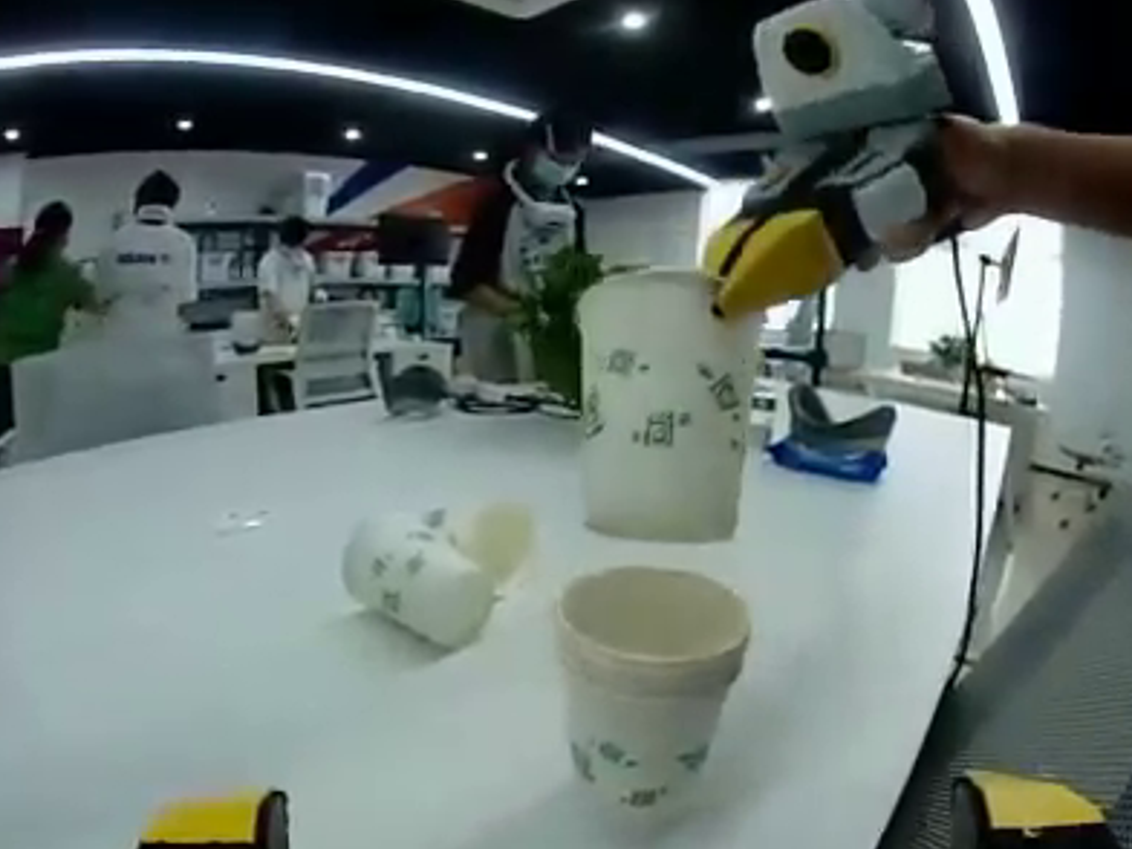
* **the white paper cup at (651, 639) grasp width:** 5.7 centimeters
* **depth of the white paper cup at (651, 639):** 24.4 centimeters
